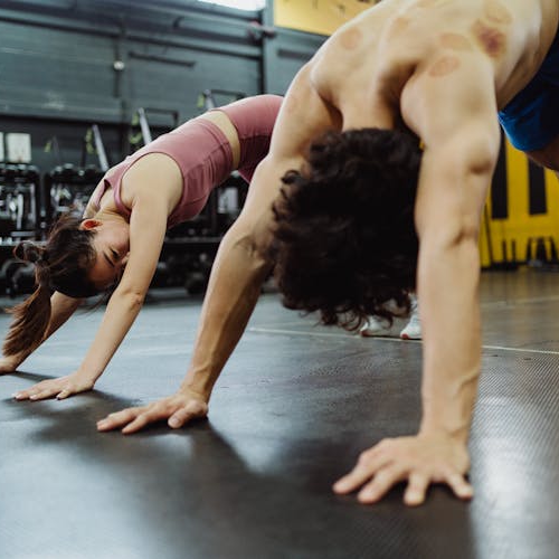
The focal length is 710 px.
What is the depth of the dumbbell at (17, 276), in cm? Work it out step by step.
Edge pixels: (19, 261), (19, 295)
Real size ~ 25.5 cm
Size in the image = 295 - 261 = 34 px
Distance from the camera = focal length * real size / size in the image = 710 * 25.5 / 34 = 532.5 cm
